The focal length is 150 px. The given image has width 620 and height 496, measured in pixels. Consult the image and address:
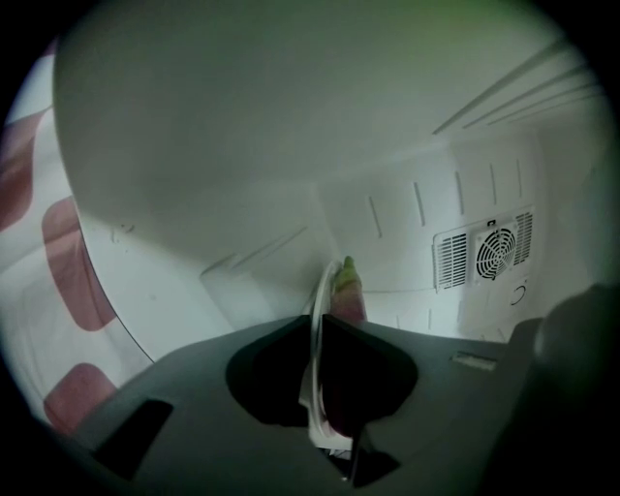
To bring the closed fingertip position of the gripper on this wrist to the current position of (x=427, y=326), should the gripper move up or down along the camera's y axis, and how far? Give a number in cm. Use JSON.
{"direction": "down", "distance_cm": 10.6}

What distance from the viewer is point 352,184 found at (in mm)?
183

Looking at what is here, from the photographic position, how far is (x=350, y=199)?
0.192 metres

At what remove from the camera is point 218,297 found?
0.068 metres

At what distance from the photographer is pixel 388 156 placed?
0.504 ft

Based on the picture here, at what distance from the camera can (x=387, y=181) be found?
168mm

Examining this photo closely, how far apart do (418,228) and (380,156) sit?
0.358ft

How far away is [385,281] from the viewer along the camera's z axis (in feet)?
0.726

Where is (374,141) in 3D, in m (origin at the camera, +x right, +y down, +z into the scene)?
(0.069, -0.117, 0.136)

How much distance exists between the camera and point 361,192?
184 millimetres

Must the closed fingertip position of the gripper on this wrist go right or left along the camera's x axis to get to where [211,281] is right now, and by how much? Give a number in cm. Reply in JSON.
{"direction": "left", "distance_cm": 6.1}

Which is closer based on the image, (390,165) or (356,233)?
(390,165)

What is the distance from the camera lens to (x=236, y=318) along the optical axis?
0.075 metres

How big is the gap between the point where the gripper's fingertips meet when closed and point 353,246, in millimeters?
130

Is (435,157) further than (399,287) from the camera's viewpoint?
No

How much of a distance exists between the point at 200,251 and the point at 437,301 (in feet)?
1.062

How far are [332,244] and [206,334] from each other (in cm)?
18.9

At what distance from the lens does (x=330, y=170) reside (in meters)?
0.176

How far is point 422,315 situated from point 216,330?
1.023 ft

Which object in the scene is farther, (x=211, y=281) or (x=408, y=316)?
(x=408, y=316)

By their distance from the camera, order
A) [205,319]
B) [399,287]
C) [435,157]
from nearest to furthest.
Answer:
[205,319], [435,157], [399,287]

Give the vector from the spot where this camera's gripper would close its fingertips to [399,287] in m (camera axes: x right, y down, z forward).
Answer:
(0.135, 0.014, 0.107)

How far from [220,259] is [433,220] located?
0.239 metres

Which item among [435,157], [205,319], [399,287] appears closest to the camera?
[205,319]

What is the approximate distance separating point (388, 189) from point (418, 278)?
0.147 meters

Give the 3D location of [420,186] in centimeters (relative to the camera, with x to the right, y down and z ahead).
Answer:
(13.9, -7.8, 15.6)

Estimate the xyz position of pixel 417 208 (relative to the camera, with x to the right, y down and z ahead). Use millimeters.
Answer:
(139, -50, 168)
